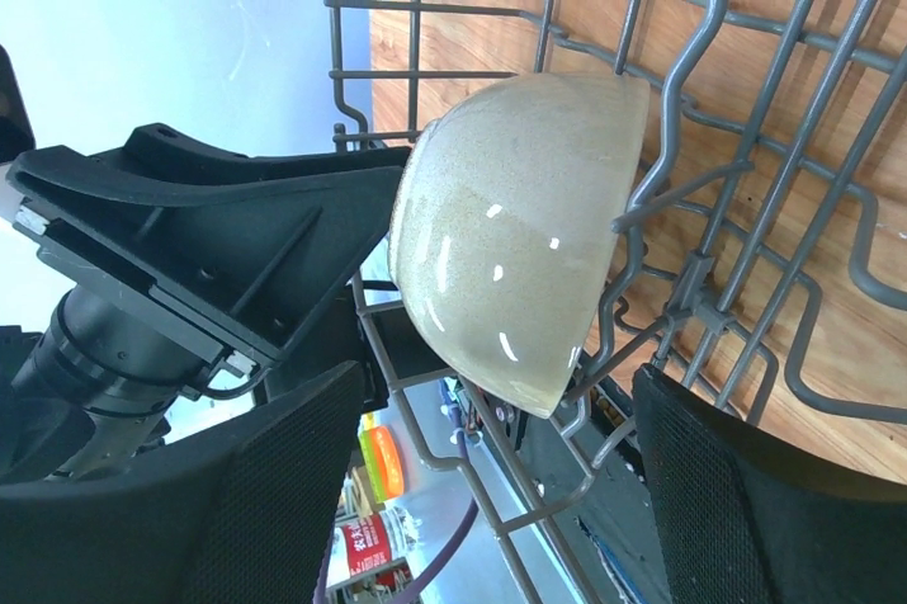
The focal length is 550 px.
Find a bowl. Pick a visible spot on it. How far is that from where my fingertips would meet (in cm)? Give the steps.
Where the fingertips would meet: pixel (496, 373), depth: about 14.9 cm
Bowl: pixel (519, 267), depth: about 13.8 cm
Ahead = object depth - fingertip depth = 13.8 - 14.9 = -1.1 cm
Right of the fingertips: about 0.6 cm
Down from the fingertips: about -2.8 cm
Total distance = sqrt(ahead^2 + right^2 + down^2) = sqrt((-1.1)^2 + 0.6^2 + (-2.8)^2) = 3.1 cm
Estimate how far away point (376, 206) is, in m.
0.198
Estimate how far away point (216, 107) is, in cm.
53.0
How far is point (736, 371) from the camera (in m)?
0.188
